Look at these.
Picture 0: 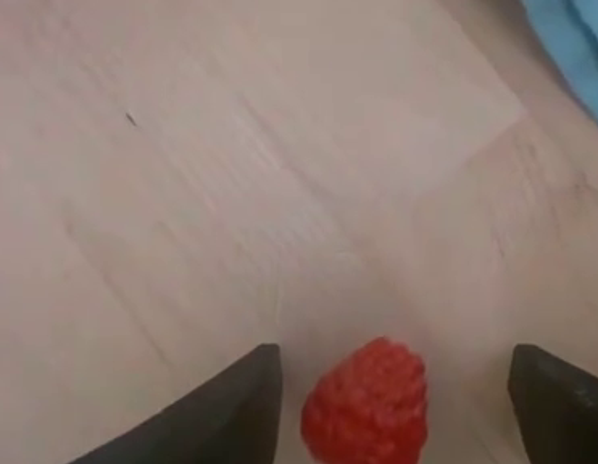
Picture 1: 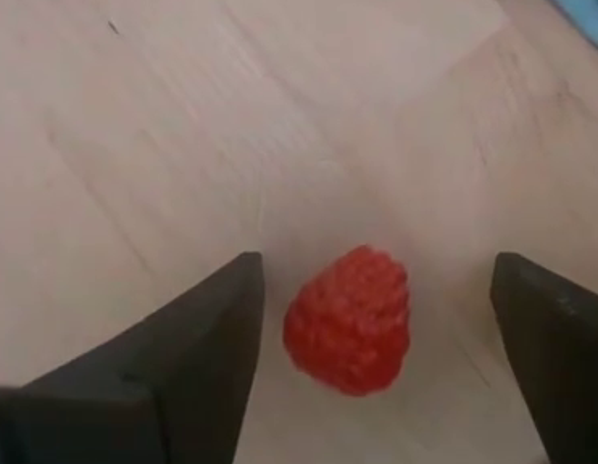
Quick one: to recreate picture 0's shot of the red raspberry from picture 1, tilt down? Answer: No.
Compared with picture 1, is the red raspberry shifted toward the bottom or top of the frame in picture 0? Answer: Bottom.
